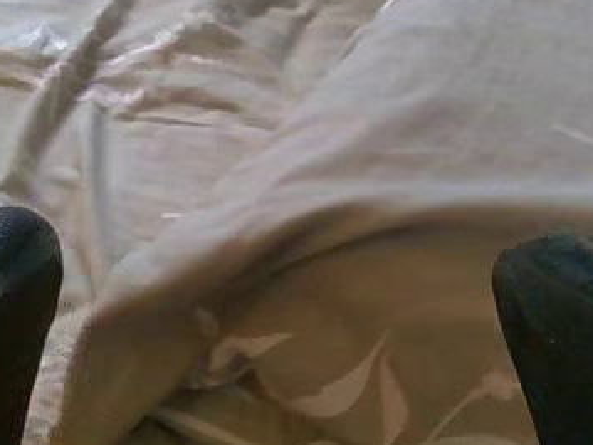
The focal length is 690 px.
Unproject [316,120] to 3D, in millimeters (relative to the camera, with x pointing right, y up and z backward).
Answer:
(8, 43, -288)

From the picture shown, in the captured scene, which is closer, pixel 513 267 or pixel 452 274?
pixel 513 267

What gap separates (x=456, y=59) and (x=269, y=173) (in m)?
0.12

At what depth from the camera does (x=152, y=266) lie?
247 millimetres

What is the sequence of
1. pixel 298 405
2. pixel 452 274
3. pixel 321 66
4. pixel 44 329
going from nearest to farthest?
pixel 44 329, pixel 452 274, pixel 298 405, pixel 321 66

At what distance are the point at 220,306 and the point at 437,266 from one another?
0.08m

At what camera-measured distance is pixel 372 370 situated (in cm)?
24.5

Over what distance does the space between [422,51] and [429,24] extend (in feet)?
0.09

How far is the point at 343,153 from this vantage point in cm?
26.0

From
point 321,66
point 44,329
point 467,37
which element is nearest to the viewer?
point 44,329

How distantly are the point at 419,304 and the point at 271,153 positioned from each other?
8.6cm

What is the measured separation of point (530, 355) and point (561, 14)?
32.1cm

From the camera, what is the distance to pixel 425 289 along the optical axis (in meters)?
0.24

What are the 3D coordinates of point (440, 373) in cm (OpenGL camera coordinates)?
(4.9, -5.2, -23.7)

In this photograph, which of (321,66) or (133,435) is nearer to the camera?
(133,435)

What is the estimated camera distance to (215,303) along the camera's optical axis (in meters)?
0.26

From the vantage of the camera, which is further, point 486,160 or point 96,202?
point 96,202

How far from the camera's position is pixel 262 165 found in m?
0.27

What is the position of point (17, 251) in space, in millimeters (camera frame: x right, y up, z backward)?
(-36, -4, -85)

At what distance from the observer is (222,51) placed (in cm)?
48.4

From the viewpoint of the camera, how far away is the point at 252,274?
0.804ft

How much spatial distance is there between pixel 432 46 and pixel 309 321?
153mm

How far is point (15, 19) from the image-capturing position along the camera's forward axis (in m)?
0.47
